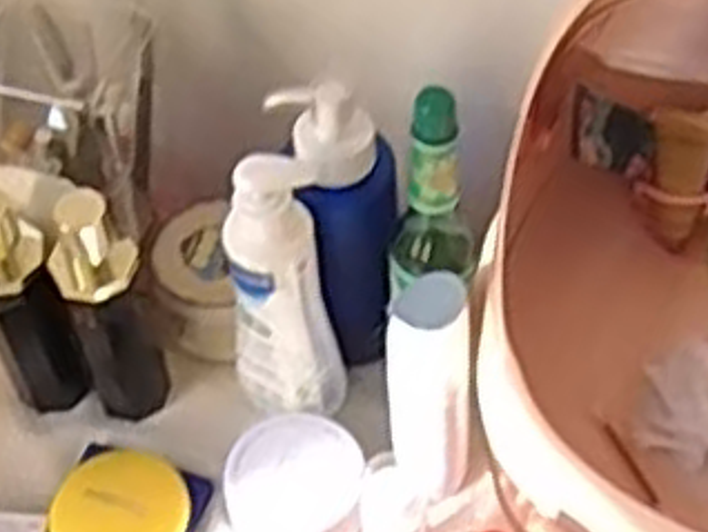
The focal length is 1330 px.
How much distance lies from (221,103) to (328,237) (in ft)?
0.495

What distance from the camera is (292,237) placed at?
2.243 feet

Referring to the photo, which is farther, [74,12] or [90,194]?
[74,12]

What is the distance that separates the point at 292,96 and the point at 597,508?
0.846 ft

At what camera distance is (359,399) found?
806 mm

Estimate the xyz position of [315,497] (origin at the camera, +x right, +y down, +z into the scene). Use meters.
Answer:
(-0.022, 0.129, 0.748)

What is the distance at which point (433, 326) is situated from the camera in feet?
2.168

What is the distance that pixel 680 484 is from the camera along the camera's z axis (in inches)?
24.65

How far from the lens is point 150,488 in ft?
2.492

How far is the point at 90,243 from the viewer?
0.702 metres

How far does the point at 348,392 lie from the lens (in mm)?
808

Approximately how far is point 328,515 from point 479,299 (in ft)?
0.561

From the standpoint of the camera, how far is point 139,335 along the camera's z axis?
798 mm

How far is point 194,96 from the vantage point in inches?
33.17

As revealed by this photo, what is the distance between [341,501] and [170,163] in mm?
255

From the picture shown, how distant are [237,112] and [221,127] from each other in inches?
0.64

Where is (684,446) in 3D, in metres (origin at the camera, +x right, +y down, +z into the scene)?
(0.154, 0.084, 0.630)

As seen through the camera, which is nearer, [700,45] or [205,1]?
[700,45]

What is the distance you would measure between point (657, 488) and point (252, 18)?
377mm

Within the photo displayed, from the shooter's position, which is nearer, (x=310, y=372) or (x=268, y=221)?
(x=268, y=221)

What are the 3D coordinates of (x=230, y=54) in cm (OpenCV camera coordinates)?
(-7.7, -13.2, 82.8)
